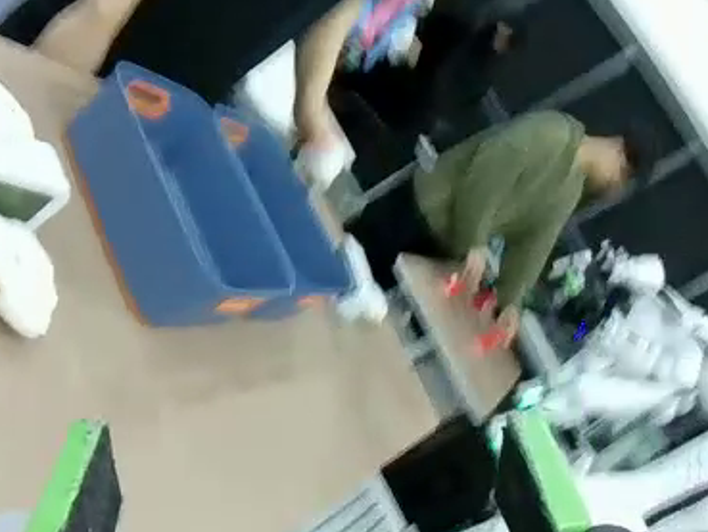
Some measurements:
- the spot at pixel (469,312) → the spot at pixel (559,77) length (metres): 2.85
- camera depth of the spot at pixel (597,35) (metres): 4.58
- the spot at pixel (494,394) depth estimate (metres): 2.33
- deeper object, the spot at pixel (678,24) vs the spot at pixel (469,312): spot at pixel (678,24)
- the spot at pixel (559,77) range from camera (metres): 4.69
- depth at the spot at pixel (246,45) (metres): 0.98
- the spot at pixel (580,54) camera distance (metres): 4.63
